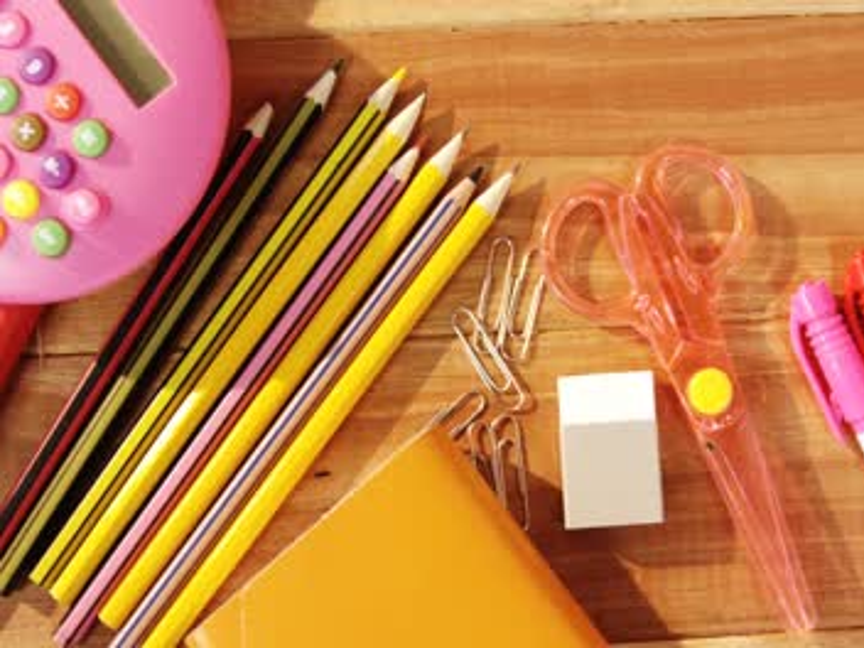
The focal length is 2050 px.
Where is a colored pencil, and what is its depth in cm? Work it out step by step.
Position in the image: (209, 335)
Opposite edges: (42, 580), (366, 109)
Size in the image = sqrt((366 - 42)^2 + (580 - 109)^2) = 572 px
Real size: about 15.8 cm
Distance from the camera = focal length * real size / size in the image = 2050 * 15.8 / 572 = 56.6 cm
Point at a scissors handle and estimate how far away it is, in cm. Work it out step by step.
Position in the image: (649, 234)
Opposite edges: (551, 283), (744, 185)
Size in the image = sqrt((744 - 551)^2 + (283 - 185)^2) = 216 px
Real size: about 6.1 cm
Distance from the camera = focal length * real size / size in the image = 2050 * 6.1 / 216 = 57.9 cm
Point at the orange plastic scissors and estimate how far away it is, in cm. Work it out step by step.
Position in the image: (690, 337)
Opposite edges: (636, 175), (798, 627)
Size in the image = sqrt((798 - 636)^2 + (627 - 175)^2) = 480 px
Real size: about 13.4 cm
Distance from the camera = focal length * real size / size in the image = 2050 * 13.4 / 480 = 57.2 cm
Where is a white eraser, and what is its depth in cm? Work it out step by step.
Position in the image: (609, 450)
Opposite edges: (605, 374), (614, 524)
Size in the image = sqrt((614 - 605)^2 + (524 - 374)^2) = 150 px
Real size: about 4.1 cm
Distance from the camera = focal length * real size / size in the image = 2050 * 4.1 / 150 = 56.0 cm
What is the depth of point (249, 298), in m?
0.565
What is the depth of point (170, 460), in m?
0.566
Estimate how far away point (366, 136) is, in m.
0.569
